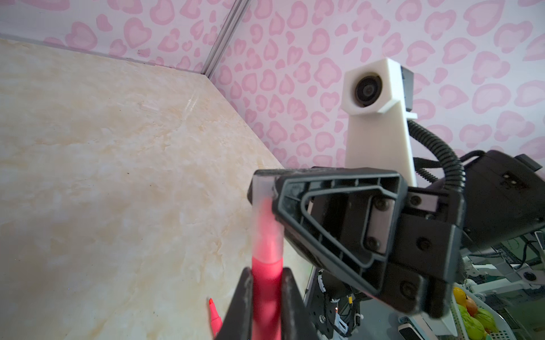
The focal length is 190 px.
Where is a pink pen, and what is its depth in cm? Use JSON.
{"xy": [271, 281], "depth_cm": 8.1}
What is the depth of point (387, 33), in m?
0.545
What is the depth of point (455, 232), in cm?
9.8
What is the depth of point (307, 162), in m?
0.744
